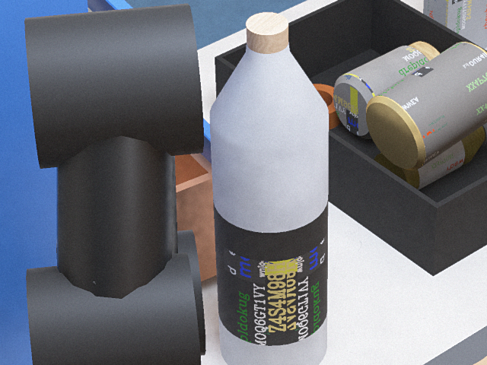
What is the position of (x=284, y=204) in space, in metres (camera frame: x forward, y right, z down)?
(1.259, 0.031, 0.017)

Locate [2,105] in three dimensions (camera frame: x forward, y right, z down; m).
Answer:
(1.208, -0.170, -0.055)

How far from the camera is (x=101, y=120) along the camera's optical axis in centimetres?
94.5

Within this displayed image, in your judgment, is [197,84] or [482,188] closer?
[197,84]

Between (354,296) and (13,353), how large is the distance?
29.7 cm

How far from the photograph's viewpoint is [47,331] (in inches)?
37.49

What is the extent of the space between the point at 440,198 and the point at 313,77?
8.85 inches

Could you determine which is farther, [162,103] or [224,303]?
[224,303]

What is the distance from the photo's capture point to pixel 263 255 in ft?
4.227

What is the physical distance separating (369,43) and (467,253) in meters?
0.332

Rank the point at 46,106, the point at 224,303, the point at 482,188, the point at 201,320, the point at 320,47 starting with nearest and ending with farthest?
the point at 46,106 < the point at 201,320 < the point at 224,303 < the point at 482,188 < the point at 320,47

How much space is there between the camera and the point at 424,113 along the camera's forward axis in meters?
1.462

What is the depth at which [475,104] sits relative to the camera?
4.876ft

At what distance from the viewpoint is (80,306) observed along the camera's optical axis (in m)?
0.959

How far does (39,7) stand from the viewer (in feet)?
3.877

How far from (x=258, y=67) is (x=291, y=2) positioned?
189.1cm

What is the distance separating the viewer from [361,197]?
1504 millimetres
